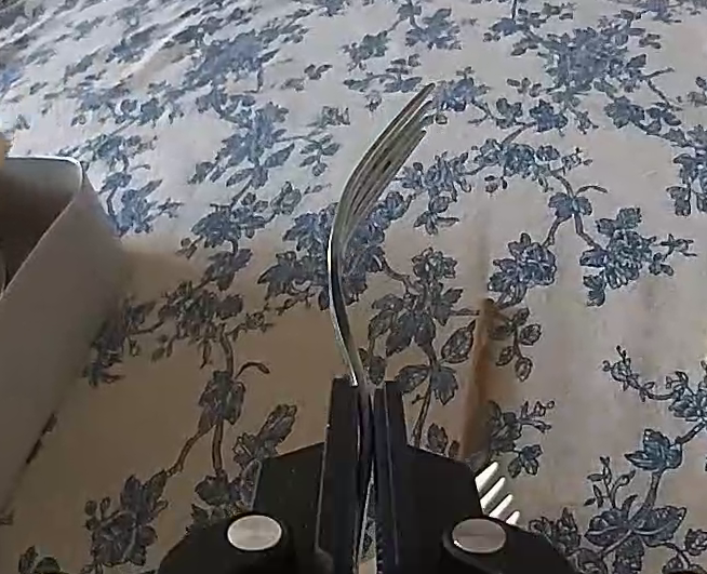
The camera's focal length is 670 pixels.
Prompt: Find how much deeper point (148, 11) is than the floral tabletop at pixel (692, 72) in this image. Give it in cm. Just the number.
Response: 19.0

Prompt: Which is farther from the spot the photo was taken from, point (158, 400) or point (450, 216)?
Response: point (450, 216)

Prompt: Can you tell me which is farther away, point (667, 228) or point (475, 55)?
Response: point (475, 55)

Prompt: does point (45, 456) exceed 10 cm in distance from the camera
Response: Yep

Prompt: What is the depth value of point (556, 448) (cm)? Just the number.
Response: 20.0

